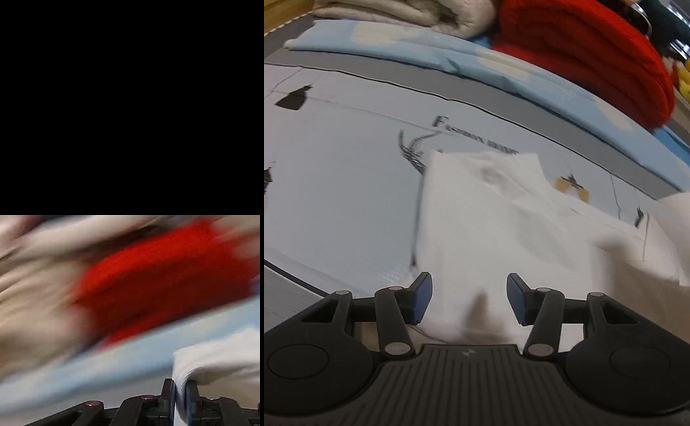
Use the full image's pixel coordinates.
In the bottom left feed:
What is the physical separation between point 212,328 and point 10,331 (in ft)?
2.15

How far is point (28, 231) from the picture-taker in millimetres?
888

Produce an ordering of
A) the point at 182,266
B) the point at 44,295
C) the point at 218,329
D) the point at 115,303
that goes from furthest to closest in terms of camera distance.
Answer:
the point at 44,295, the point at 115,303, the point at 182,266, the point at 218,329

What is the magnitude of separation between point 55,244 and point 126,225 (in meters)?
0.26

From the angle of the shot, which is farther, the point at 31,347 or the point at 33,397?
the point at 31,347

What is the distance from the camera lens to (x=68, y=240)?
2.579 feet

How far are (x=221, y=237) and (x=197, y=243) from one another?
0.08m

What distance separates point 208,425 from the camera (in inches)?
3.46

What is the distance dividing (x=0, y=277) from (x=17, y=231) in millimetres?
185

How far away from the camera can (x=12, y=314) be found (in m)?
0.83

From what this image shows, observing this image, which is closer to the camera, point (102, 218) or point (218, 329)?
point (218, 329)

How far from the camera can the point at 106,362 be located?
2.136 ft

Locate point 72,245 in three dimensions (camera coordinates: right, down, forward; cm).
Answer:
(-19.4, -24.1, 78.9)

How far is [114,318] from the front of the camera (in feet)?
2.48

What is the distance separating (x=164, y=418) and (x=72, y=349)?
729 mm

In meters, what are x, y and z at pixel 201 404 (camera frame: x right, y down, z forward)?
(0.029, 0.035, 0.096)

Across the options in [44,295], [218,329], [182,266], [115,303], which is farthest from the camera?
[44,295]

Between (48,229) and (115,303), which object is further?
(48,229)

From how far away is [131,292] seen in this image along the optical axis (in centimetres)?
69.8

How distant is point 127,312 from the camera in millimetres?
737

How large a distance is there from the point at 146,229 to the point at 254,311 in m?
0.41

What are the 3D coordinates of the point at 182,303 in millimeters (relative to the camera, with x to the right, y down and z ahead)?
(147, -48, 701)

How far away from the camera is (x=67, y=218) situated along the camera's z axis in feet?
2.81
